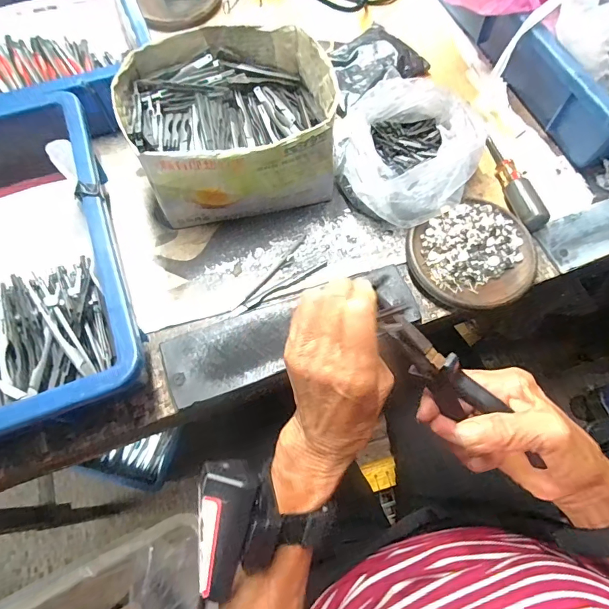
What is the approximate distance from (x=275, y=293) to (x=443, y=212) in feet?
0.590

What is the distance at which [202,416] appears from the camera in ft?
2.898

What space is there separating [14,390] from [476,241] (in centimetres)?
39.2

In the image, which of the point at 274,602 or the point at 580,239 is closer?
the point at 274,602

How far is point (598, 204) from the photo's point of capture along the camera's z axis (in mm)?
401

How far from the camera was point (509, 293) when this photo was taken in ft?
1.179

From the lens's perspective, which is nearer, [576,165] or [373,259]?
[373,259]

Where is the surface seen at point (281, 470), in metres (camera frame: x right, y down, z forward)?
(-0.016, 0.110, 0.273)

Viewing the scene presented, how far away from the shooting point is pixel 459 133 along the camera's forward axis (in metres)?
0.403

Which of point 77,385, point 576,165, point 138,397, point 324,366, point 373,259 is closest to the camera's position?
point 324,366

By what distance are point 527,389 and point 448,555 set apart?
0.485ft

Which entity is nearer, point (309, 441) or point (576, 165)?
point (309, 441)

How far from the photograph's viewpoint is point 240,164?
328 mm

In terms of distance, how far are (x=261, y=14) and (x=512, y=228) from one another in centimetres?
41.8

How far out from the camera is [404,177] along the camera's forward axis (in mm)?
366

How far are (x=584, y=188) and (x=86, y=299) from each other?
47.3 centimetres

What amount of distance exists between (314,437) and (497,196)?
305 millimetres

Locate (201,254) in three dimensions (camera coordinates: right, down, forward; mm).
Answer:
(-97, -47, 391)

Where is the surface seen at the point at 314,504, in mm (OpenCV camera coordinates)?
(6, 125, 258)

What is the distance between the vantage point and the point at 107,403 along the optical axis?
0.332 metres

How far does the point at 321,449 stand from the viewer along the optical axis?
0.262 m

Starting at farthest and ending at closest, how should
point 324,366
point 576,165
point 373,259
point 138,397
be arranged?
1. point 576,165
2. point 373,259
3. point 138,397
4. point 324,366

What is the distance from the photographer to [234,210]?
0.382 meters
